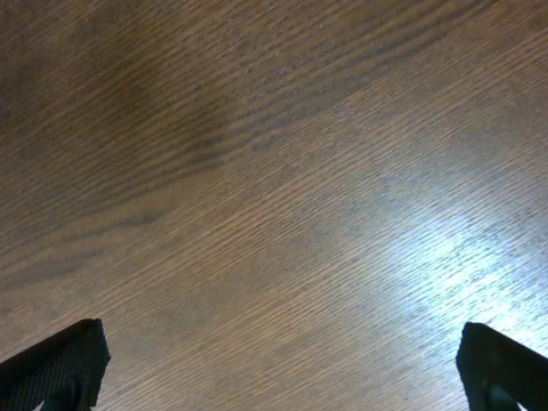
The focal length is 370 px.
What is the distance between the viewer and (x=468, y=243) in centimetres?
19.9

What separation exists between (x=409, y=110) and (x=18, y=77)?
189mm

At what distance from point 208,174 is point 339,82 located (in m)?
0.079

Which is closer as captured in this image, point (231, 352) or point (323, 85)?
point (323, 85)

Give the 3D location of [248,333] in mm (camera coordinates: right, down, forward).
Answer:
(-14, 71, 206)

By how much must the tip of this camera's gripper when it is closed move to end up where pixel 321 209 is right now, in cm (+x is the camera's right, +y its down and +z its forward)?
(2.4, -3.2, 9.8)

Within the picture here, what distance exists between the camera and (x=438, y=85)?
181 mm

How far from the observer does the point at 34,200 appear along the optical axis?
7.34 inches

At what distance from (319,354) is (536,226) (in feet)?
0.455

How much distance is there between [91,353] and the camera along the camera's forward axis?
0.089m

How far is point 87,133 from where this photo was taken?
18.1 cm

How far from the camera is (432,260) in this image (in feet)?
0.657

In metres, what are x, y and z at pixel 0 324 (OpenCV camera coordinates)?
(-0.147, 0.064, 0.200)

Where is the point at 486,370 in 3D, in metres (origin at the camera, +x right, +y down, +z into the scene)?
(0.048, 0.037, 0.081)

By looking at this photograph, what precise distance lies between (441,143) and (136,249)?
166 mm

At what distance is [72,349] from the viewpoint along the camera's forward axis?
82 mm

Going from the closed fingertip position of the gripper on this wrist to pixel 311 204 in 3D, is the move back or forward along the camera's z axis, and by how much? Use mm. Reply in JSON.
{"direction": "forward", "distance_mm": 97}

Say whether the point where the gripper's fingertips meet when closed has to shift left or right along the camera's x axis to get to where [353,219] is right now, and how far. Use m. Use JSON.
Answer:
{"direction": "right", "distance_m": 0.041}

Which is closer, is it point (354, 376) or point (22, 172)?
point (22, 172)

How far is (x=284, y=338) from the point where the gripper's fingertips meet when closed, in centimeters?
11.9

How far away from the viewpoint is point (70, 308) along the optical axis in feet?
0.653

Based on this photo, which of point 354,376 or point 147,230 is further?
point 354,376

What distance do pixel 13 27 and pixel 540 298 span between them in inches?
12.05

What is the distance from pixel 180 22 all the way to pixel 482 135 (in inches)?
6.25

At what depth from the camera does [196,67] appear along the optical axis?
0.578 feet
